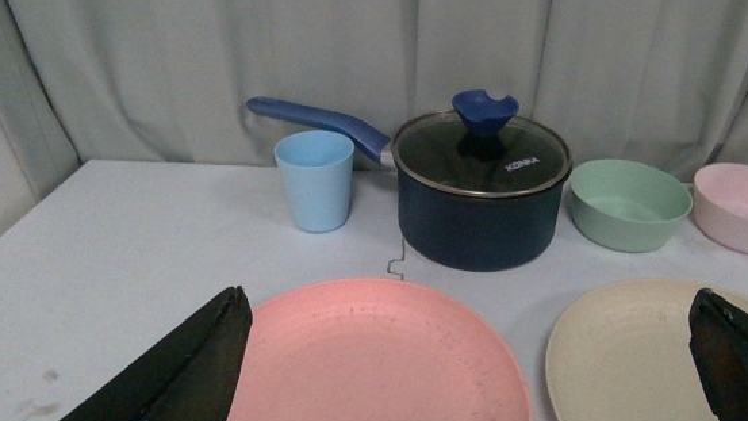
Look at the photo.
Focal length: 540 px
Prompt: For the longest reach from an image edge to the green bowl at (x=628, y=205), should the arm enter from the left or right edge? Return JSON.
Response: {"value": "left"}

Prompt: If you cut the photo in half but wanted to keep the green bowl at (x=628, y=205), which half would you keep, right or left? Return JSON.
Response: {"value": "right"}

